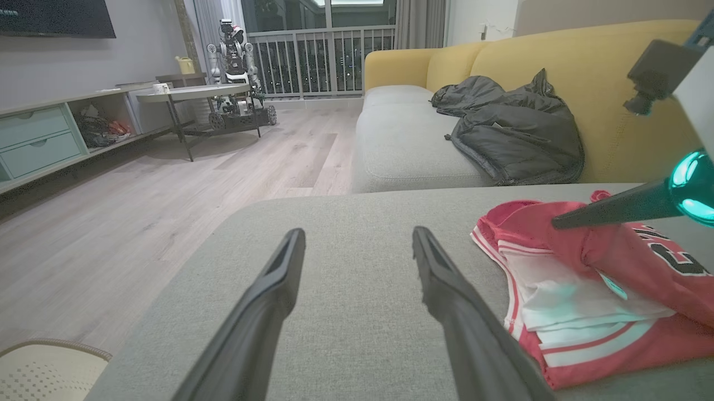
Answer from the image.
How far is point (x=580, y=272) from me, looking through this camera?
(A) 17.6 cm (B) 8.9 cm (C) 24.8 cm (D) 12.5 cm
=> C
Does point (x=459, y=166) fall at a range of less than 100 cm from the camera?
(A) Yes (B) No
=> A
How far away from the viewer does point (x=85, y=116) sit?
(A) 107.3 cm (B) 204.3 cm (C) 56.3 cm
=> B
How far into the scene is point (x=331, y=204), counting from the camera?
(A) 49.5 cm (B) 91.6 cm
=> A
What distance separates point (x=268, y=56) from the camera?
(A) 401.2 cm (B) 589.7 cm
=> A
